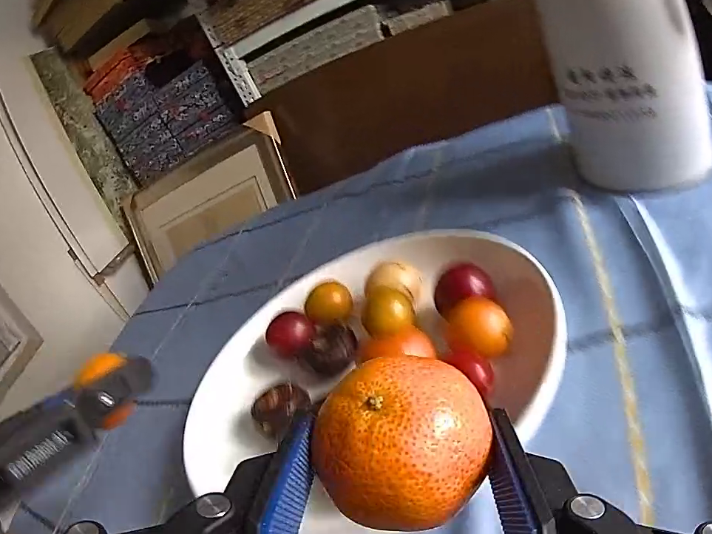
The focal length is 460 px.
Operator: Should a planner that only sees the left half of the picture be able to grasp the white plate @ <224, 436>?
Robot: yes
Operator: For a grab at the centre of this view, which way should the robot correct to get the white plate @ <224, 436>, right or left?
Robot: left
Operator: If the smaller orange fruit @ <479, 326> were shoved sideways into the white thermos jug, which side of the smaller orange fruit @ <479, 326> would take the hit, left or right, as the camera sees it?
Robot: right
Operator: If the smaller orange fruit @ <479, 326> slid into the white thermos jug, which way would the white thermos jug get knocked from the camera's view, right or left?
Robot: right
